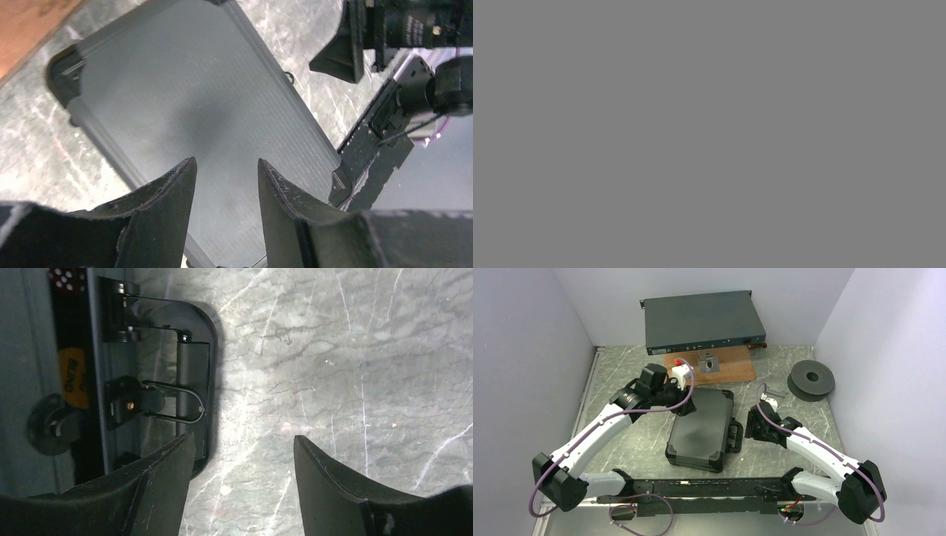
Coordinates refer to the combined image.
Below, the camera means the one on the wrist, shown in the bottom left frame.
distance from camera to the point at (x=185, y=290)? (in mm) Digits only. 195
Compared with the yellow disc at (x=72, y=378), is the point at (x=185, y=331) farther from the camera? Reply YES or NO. NO
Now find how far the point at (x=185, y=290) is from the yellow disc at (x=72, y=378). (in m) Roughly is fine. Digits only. 0.11
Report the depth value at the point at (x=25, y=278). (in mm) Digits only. 123
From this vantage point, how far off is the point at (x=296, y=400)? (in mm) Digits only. 200
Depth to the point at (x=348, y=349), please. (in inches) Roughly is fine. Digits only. 7
